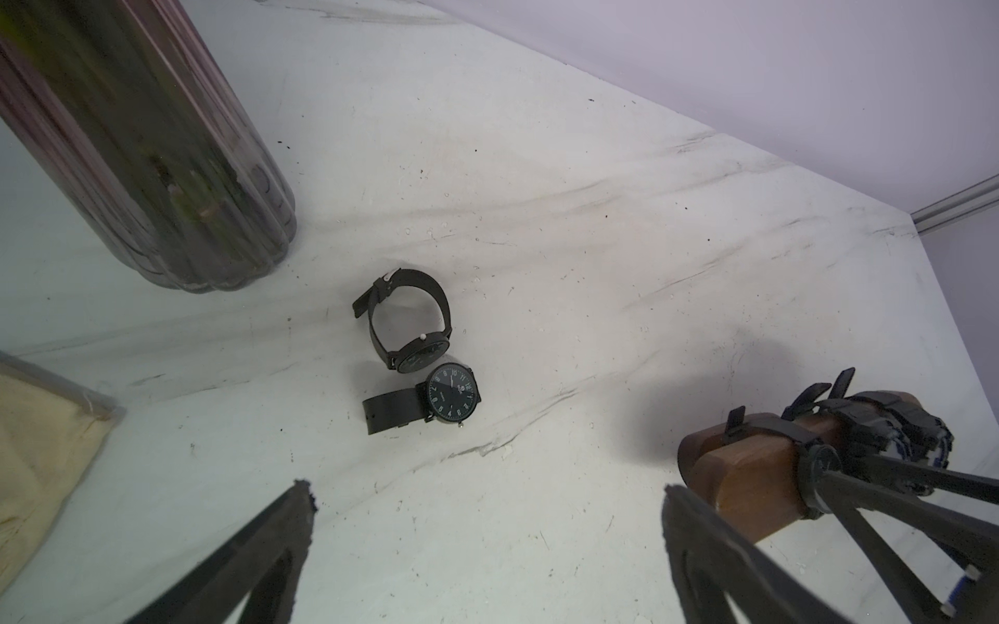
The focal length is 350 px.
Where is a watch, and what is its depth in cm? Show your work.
Pixel: (445, 399)
Edge pixels: (364, 410), (477, 388)
Size in pixels = sqrt((477 - 364)^2 + (410 - 388)^2) = 115 px
Real size: about 8.1 cm
Distance from the camera = focal length * real size / size in pixels = 350 * 8.1 / 115 = 24.7 cm
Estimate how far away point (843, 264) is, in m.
0.488
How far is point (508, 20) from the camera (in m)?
0.431
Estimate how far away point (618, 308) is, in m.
0.340
